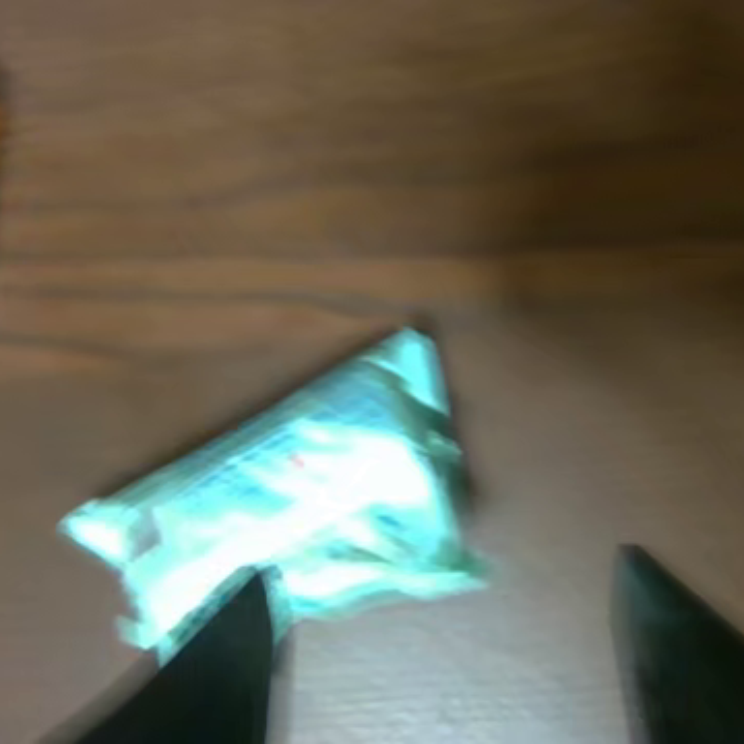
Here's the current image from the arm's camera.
Measure how far the teal pouch at 315,497 is from the gripper's fingertips. I need it in centimeters.
Approx. 10.4 centimeters
